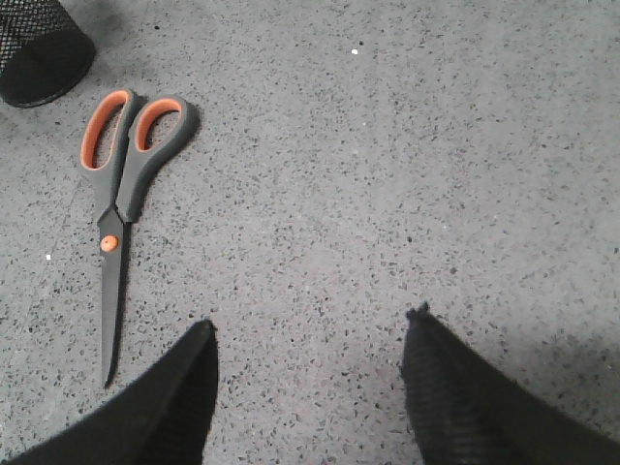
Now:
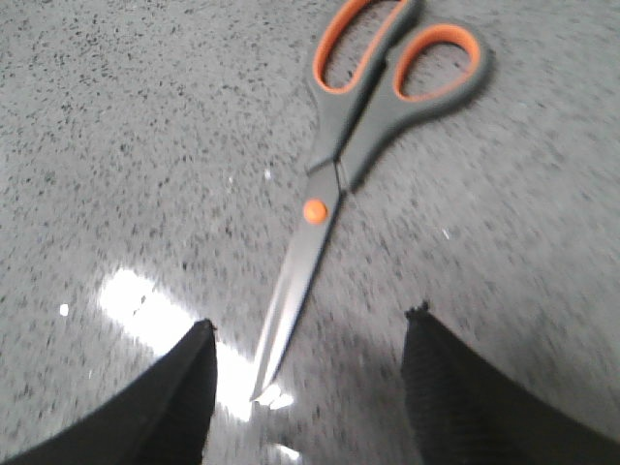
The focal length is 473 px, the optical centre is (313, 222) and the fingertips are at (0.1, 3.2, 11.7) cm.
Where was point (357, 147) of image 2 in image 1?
[125, 192]
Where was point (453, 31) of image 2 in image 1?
[164, 102]
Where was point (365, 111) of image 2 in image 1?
[124, 170]
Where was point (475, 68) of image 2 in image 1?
[181, 115]
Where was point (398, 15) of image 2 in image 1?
[125, 109]
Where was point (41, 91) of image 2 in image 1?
out of view
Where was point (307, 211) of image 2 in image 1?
[104, 245]
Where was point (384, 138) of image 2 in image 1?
[140, 179]
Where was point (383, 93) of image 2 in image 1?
[131, 154]
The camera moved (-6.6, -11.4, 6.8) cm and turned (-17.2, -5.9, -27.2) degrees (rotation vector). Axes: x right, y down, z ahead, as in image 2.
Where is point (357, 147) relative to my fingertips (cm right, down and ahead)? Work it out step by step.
Same point in image 1: (125, 192)
Lens distortion: small
With the camera's turn undone = (125, 192) rotated by (17.2, 5.9, 27.2) degrees = (234, -28)
Disparity in y = -28 - 147 = -175 px
Pixels from centre = -28 - 222 = -250 px
Depth = (focal length * move down - pixels from centre * move ahead) / disparity = (473 * (-11.4) - (-250) * 6.8) / (-175) = (-5392.2 - (-1700)) / (-175) = -3692.2 / (-175) = 21.1 cm
Right of the camera = (x - centre x) * depth / focal length = (357 - 313) * 21.1 / 473 = 2.0 cm
Down from the camera = (y - centre y) * depth / focal length = (147 - 222) * 21.1 / 473 = -3.3 cm
Offset = (right, down, depth) - fingertips = (2.0, -3.3, 21.1) - (0.1, 3.2, 11.7) = (1.9, -6.5, 9.4) cm
Between the fingers? no
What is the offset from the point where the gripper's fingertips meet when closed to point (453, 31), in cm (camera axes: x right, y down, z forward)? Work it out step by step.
Same point in image 1: (164, 102)
Lens distortion: small
With the camera's turn undone = (164, 102) rotated by (17.2, 5.9, 27.2) degrees = (312, -111)
Disparity in y = -111 - 31 = -142 px
Pixels from centre = -111 - 222 = -333 px
Depth = (focal length * move down - pixels from centre * move ahead) / disparity = (473 * (-11.4) - (-333) * 6.8) / (-142) = (-5392.2 - (-2264.4)) / (-142) = -3127.8 / (-142) = 22.0 cm
Right of the camera = (x - centre x) * depth / focal length = (453 - 313) * 22.0 / 473 = 6.5 cm
Down from the camera = (y - centre y) * depth / focal length = (31 - 222) * 22.0 / 473 = -8.9 cm
Offset = (right, down, depth) - fingertips = (6.5, -8.9, 22.0) - (0.1, 3.2, 11.7) = (6.4, -12.1, 10.3) cm
Between the fingers? no
